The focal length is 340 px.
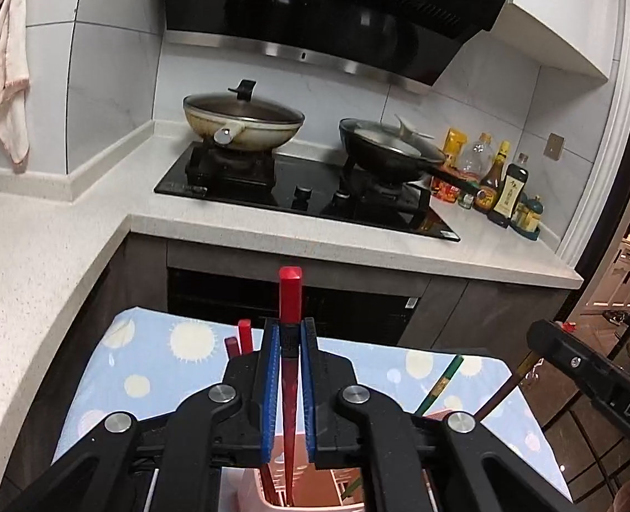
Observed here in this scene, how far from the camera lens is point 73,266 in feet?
1.331

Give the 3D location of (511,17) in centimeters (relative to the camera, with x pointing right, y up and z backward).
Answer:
(59.5, 67.8, -68.6)

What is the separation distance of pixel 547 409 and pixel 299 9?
215.0 centimetres

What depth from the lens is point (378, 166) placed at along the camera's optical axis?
0.860m

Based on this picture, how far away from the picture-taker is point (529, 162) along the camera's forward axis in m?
1.168

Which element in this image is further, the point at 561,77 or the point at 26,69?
the point at 561,77

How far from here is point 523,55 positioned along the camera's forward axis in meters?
1.020

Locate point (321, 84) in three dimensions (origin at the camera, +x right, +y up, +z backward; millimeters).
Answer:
(29, 567, -1028)

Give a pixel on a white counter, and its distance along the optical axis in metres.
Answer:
(12, 267), 0.353 metres

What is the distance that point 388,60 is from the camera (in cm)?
92.2

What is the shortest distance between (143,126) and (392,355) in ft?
3.128

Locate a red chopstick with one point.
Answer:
[290, 301]

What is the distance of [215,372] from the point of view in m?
0.405

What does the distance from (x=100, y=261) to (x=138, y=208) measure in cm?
16.8

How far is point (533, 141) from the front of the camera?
1.144 meters

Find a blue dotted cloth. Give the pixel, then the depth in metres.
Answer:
[156, 367], 0.384 metres

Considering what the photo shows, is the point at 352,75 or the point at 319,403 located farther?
the point at 352,75

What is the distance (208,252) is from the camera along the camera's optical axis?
0.650m

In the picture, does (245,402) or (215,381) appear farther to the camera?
(215,381)

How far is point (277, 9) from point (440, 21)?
0.459m
